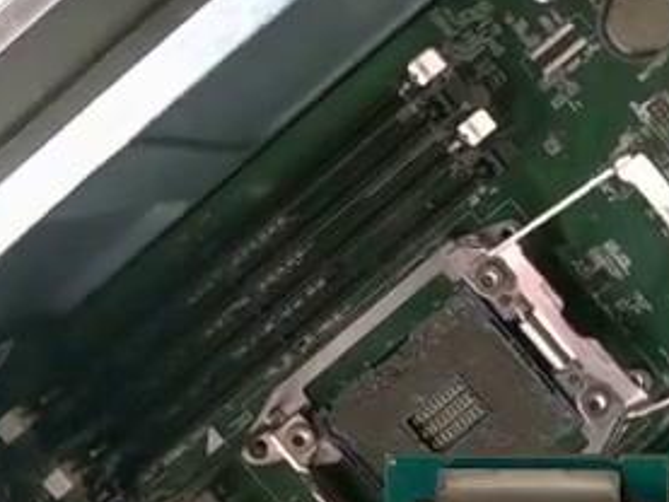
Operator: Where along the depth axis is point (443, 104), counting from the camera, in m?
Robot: It's about 0.250 m away.
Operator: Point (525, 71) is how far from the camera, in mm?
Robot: I'd estimate 263 mm.
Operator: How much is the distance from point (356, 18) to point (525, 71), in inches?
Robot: About 2.3 in apart.
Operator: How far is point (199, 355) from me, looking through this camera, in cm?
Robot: It's about 28.2 cm away.
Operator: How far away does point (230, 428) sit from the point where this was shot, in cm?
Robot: Point (230, 428) sits about 28.3 cm away.
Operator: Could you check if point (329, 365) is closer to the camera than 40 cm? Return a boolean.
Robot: True
